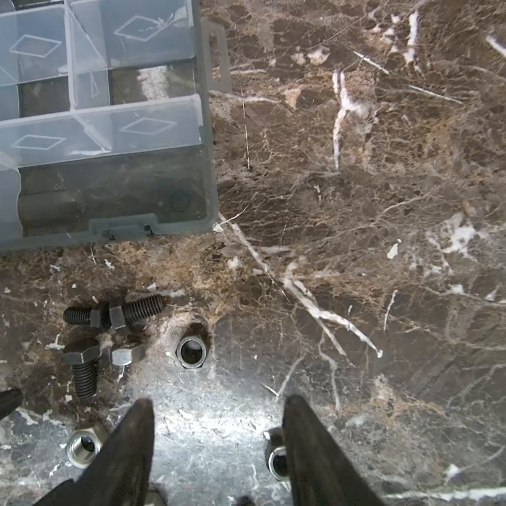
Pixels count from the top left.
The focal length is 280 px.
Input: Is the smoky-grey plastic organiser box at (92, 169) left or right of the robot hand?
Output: left
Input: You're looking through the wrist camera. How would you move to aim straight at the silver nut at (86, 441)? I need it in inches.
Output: left by 3.6 inches and down by 4.3 inches
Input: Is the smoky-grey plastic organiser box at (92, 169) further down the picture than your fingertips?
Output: no
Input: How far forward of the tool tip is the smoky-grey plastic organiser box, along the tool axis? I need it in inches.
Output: approximately 6.2 inches
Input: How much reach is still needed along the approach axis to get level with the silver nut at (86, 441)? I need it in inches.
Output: approximately 2.3 inches
